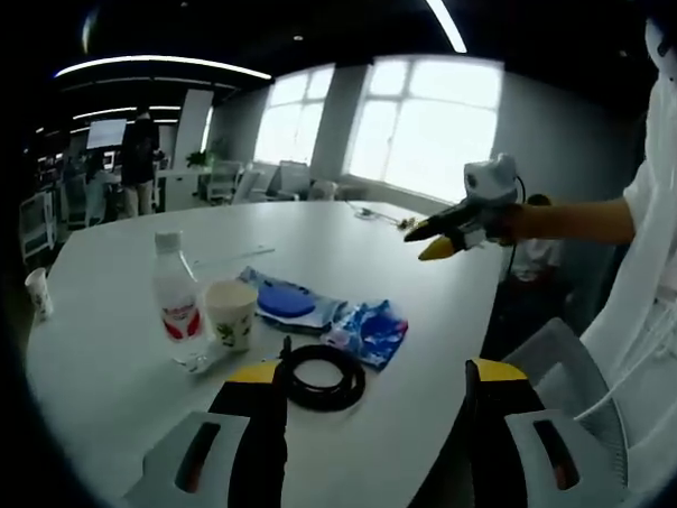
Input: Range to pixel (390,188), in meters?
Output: Estimated at 2.639 meters.
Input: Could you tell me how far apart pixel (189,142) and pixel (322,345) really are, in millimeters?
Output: Somewhere around 5953 millimeters.
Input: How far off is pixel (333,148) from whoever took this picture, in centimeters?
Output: The camera is 302.0 centimeters from pixel (333,148).
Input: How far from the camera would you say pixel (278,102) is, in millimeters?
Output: About 3676 millimeters from the camera.
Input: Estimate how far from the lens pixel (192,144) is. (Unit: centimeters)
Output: Maybe 435.4 centimeters.
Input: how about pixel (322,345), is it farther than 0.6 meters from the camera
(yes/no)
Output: no
